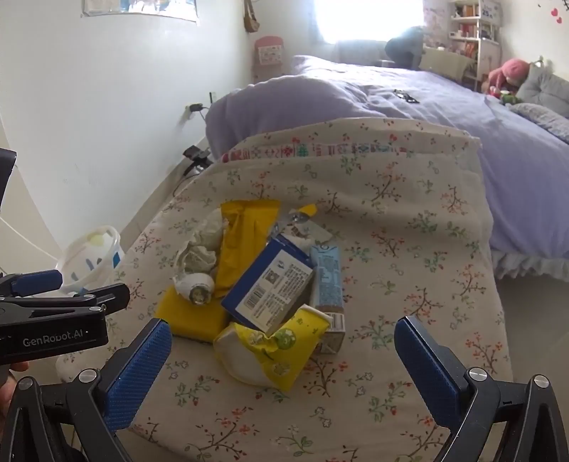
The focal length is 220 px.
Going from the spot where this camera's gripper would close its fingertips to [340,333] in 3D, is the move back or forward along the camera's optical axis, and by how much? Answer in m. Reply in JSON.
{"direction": "forward", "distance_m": 0.087}

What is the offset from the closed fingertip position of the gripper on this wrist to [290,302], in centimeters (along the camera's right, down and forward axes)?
(0.4, 3.9, 12.8)

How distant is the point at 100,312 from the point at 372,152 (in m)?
0.42

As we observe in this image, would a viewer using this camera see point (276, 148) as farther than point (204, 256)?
Yes

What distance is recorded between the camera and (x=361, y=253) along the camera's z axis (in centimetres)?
36.5

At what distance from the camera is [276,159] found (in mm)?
412

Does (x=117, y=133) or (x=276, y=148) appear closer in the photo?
(x=276, y=148)

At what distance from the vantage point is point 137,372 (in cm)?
6.1

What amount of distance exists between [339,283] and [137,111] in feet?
3.44

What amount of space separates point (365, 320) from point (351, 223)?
180 mm

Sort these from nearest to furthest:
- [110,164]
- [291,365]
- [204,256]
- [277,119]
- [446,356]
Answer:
1. [446,356]
2. [291,365]
3. [204,256]
4. [277,119]
5. [110,164]

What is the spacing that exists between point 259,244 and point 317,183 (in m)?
0.17

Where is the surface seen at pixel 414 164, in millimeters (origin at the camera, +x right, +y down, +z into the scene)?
(238, -137, 357)

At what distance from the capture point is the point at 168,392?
0.713 ft

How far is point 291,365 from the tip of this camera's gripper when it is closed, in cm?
10.2

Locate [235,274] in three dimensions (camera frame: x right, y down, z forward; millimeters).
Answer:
(-65, 47, 283)

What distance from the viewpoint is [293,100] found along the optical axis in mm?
386

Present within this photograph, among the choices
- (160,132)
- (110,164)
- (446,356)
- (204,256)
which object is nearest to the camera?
(446,356)

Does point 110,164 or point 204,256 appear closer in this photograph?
point 204,256

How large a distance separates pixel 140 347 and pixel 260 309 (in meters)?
0.19

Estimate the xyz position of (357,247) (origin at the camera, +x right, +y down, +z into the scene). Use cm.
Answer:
(12.3, 1.7, 37.6)

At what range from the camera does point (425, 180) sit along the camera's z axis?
35.7 centimetres

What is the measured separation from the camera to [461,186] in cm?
35.0

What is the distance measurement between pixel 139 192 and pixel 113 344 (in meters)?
0.77

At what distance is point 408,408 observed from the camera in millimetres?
180

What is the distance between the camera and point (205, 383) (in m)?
0.23

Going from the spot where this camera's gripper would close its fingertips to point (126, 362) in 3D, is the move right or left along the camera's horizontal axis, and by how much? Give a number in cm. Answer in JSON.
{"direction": "left", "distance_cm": 6.1}
